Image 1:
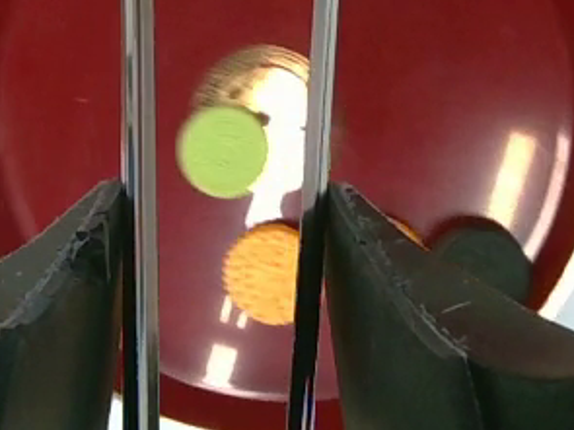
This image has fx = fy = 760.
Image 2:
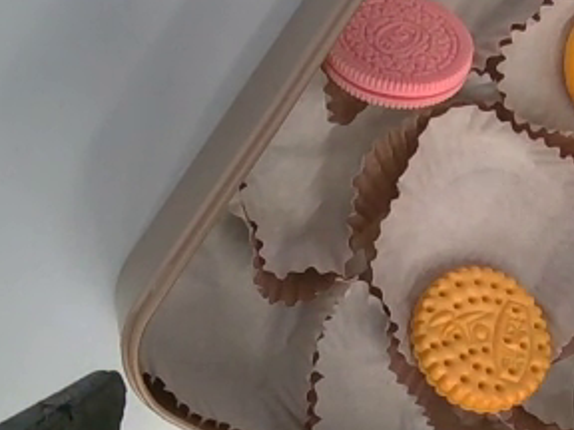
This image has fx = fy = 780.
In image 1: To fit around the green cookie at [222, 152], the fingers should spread 44 mm.
